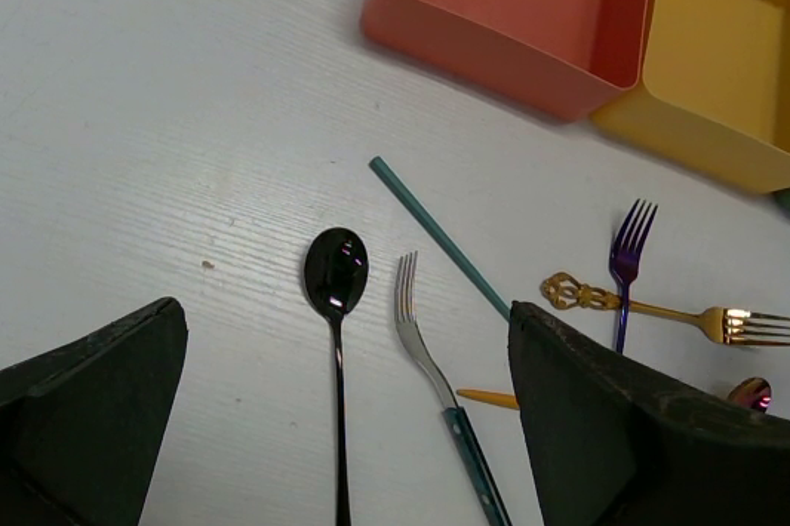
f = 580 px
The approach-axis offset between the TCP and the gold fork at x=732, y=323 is 15 centimeters.
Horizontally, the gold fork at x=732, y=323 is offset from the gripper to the right.
